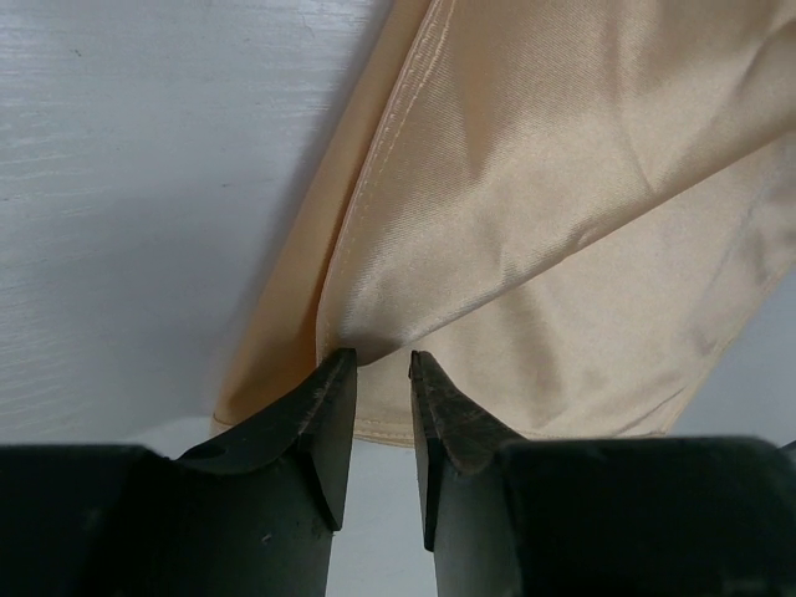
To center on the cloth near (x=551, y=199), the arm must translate right.
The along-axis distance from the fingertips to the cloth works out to 4.5 centimetres.
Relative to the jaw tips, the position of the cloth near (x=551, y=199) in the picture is higher.
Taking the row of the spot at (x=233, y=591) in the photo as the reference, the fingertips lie above it.
